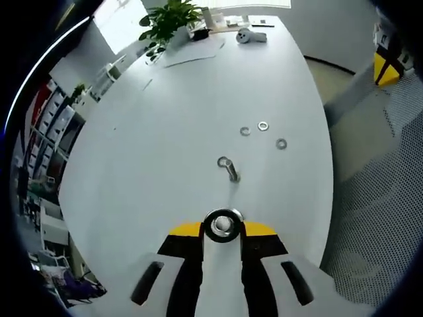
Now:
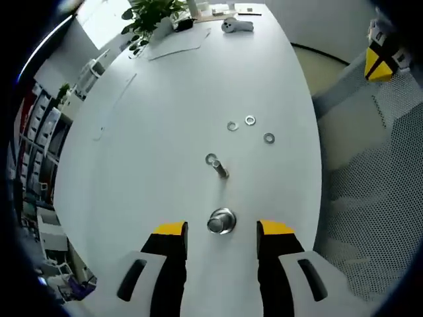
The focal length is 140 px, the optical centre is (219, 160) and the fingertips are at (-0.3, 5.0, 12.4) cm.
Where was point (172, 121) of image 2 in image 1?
[185, 125]
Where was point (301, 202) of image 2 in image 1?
[313, 208]
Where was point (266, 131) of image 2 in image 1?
[278, 136]
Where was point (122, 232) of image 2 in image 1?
[127, 231]
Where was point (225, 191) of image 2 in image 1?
[235, 193]
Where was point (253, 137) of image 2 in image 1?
[266, 142]
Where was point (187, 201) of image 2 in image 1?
[196, 201]
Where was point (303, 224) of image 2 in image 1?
[313, 230]
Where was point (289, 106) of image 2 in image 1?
[301, 114]
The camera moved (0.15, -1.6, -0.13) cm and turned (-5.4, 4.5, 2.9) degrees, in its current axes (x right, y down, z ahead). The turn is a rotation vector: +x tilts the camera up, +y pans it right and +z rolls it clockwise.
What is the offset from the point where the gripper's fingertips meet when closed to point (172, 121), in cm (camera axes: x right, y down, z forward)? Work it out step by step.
Match in image 1: (185, 125)
Lens distortion: small
Without the rotation = (185, 125) rotated by (5.4, -4.5, -2.9) degrees = (170, 112)
Disparity in y = 112 − 121 = -9 px, too small to triangulate
Estimated depth ≈ 27.1 cm
Right of the camera ≈ -9.9 cm
Down from the camera ≈ -8.0 cm
From the fingertips = (right, down, depth) − fingertips = (-9.9, -8.0, 27.1) − (-0.3, 5.0, 12.4) = (-9.6, -13.0, 14.7) cm
Between the fingers? no
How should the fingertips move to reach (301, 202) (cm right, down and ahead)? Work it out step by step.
Match in image 1: (313, 208)
Lens distortion: too large to triangulate
Estimated depth ≈ 18.0 cm
Right of the camera ≈ 12.5 cm
Down from the camera ≈ 6.4 cm
From the fingertips = (right, down, depth) − fingertips = (12.5, 6.4, 18.0) − (-0.3, 5.0, 12.4) = (12.8, 1.4, 5.6) cm
Between the fingers? no
